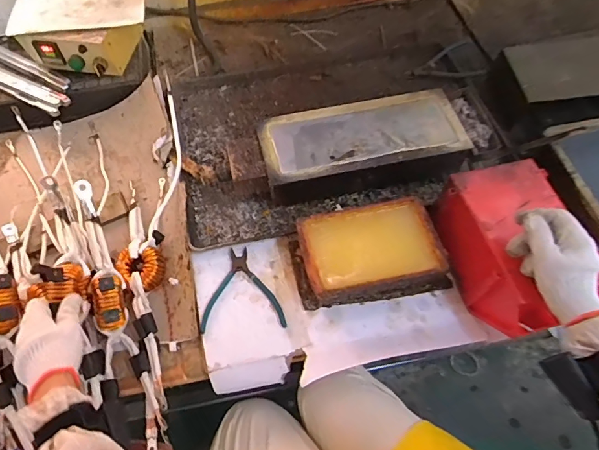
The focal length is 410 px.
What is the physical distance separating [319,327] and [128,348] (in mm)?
290

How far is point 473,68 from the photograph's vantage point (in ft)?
3.111

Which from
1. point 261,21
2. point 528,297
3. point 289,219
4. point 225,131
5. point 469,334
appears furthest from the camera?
point 261,21

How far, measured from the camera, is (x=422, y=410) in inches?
54.20

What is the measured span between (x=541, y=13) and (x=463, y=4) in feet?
0.729

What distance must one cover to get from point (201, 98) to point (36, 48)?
32.9cm

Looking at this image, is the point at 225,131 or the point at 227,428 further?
the point at 225,131

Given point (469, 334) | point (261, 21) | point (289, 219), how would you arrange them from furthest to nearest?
point (261, 21)
point (289, 219)
point (469, 334)

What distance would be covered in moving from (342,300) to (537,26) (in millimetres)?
937

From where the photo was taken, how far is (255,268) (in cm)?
66.6

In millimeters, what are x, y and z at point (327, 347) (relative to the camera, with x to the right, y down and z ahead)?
(39, 178, 600)

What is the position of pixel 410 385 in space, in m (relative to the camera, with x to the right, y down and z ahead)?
(0.364, 0.528, 1.380)

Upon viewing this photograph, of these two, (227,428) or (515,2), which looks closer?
(227,428)

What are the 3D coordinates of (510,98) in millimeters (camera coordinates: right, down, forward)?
(421, -253, 853)

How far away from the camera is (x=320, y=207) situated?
2.389 feet

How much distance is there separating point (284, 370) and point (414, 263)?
252mm

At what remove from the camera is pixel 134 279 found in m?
0.636

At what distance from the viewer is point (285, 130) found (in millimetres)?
699

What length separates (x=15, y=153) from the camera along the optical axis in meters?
0.799

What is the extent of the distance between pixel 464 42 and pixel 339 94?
37.2 cm

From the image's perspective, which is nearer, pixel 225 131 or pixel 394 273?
pixel 394 273

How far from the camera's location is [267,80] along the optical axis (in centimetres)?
88.4

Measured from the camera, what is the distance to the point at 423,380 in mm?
1397
